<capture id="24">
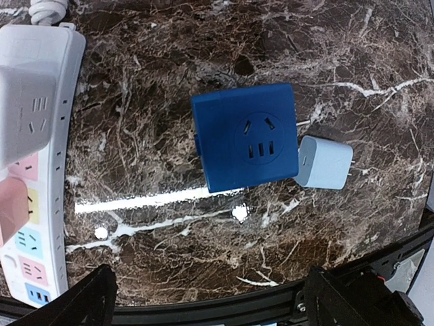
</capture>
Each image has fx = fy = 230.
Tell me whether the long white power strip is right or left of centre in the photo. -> Left
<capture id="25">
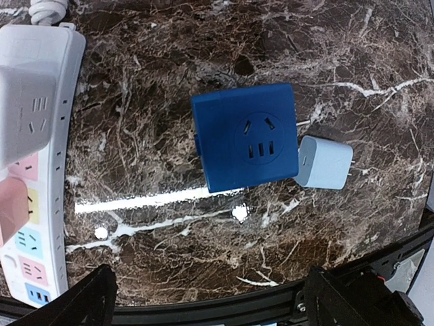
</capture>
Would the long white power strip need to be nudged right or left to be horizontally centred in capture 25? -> Right
